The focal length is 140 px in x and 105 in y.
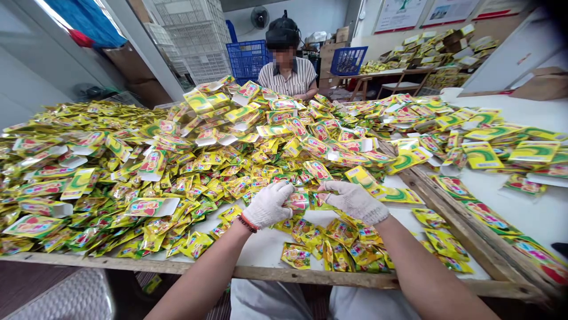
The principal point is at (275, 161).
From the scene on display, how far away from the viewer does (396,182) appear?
426 millimetres

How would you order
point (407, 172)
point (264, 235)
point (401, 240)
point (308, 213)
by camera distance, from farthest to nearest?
point (407, 172), point (308, 213), point (264, 235), point (401, 240)

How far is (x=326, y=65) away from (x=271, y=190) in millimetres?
4483

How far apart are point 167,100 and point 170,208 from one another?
3599mm

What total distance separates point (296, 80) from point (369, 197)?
1.175m

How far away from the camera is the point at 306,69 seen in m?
1.003

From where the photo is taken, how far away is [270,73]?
102.9 centimetres

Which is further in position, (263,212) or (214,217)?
(214,217)

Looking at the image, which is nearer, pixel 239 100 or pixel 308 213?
pixel 308 213

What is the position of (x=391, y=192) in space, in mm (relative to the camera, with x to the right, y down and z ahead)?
(317, 113, 380)

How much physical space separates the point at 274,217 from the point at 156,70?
2567 mm

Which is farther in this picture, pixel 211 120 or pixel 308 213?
pixel 211 120

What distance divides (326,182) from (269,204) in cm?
13.6

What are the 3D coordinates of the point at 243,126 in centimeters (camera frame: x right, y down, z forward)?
(-10.5, -15.4, 46.4)

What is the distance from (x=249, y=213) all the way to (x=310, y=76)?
126.1 centimetres

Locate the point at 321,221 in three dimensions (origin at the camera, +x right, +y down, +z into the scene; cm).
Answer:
(11.6, 20.1, 34.9)

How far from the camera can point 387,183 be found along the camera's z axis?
421 mm

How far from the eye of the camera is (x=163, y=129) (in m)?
0.473

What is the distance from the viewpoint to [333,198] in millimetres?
275

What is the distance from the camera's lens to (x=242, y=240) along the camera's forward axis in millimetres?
261

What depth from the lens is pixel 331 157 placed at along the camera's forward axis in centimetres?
44.6

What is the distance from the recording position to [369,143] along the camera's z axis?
1.565ft

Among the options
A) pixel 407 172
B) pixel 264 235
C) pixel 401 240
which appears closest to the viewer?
pixel 401 240
